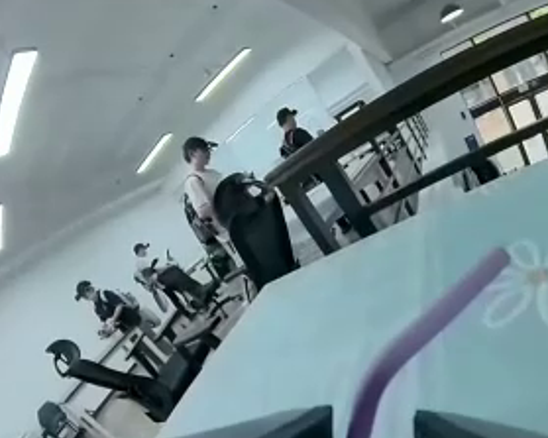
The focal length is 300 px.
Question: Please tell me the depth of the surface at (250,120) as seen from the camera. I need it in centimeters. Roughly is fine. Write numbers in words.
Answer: Five hundred eighty-two centimetres.

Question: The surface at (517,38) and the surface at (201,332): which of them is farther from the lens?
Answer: The surface at (201,332).

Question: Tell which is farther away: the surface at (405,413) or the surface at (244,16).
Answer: The surface at (244,16).

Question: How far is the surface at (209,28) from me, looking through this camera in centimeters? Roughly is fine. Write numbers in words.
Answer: Four hundred fifty centimetres.

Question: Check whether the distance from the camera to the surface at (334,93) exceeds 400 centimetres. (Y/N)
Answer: Y.

